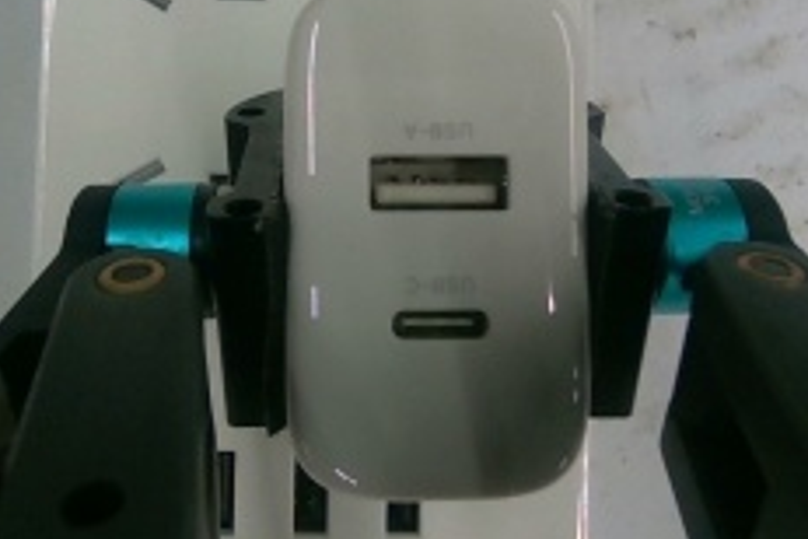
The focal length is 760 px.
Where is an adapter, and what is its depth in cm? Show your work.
Location: (435, 152)
Edges: (292, 239), (582, 239)
Span in the image = 582 − 292 = 290 px
Actual span ≈ 3.4 cm
Distance from the camera = focal length × actual span ÷ span in the image = 760 × 3.4 ÷ 290 = 8.9 cm
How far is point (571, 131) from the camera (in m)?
0.089
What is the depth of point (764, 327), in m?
0.068
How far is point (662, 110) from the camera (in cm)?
14.9
